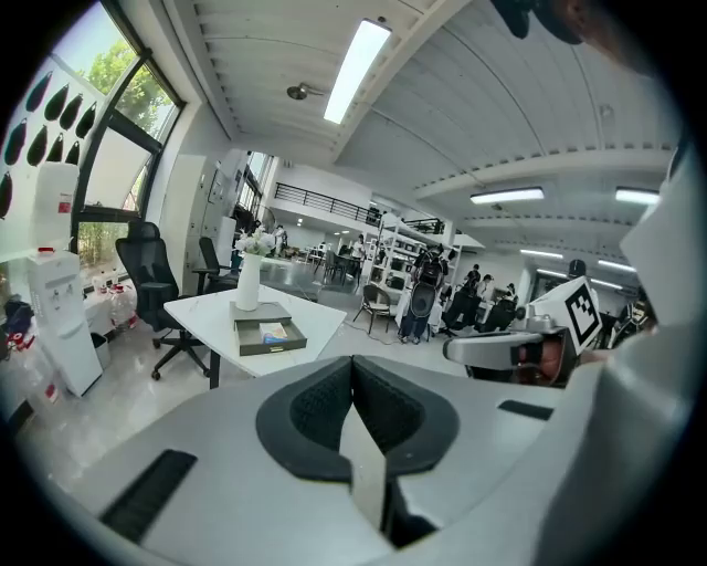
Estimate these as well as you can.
[request] How far from the camera would you say the point at (x=369, y=347) is in feet?
[reply] Around 6.9 feet
[request] Distance from the point at (x=409, y=355) to the point at (x=435, y=138) in feet?
[reply] Around 9.7 feet
[request] Determine the distance from the point at (x=369, y=347) to the point at (x=215, y=271). Use feet.
[reply] Around 6.4 feet
[request] For this image, determine the depth of the point at (x=495, y=326). Use feet.
[reply] Around 7.4 feet
[request] Give an estimate of the distance between the point at (x=495, y=326) and the point at (x=405, y=337). Use feet.
[reply] Around 5.2 feet
[request] closest to cam between the point at (x=409, y=355) and the point at (x=196, y=308)?
[reply] The point at (x=196, y=308)
